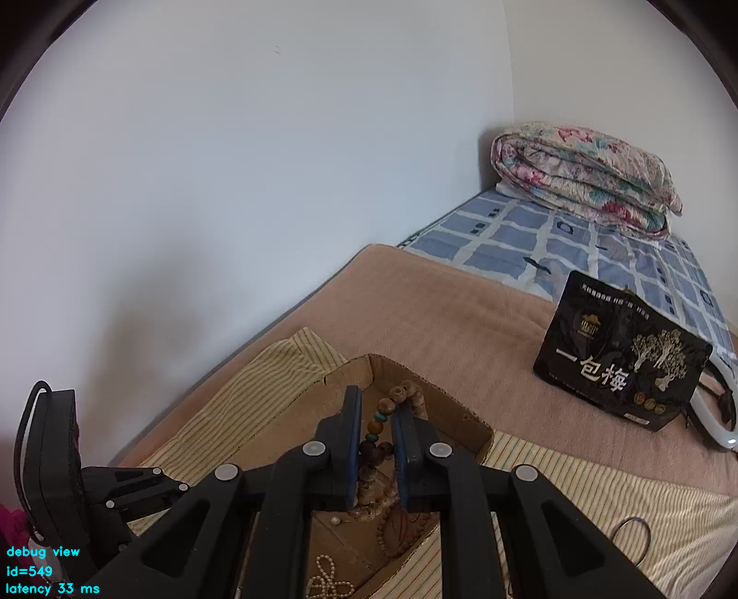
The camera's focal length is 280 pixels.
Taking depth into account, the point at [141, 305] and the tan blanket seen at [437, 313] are 17.1in apart.
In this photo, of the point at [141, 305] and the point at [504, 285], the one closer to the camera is the point at [141, 305].
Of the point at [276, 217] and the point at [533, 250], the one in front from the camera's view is the point at [276, 217].
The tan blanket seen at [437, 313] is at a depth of 17.3in.
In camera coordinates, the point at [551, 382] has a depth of 12.4in.
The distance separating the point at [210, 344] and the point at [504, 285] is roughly 19.9in.
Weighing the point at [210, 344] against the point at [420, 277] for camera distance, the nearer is the point at [210, 344].
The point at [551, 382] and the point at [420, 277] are 11.5in apart.
